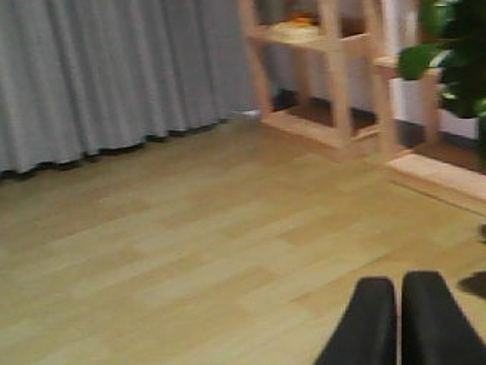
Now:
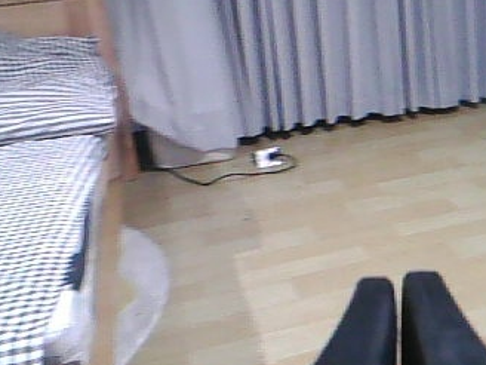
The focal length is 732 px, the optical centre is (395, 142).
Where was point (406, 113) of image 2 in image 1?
[84, 157]
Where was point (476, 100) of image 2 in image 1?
[163, 134]
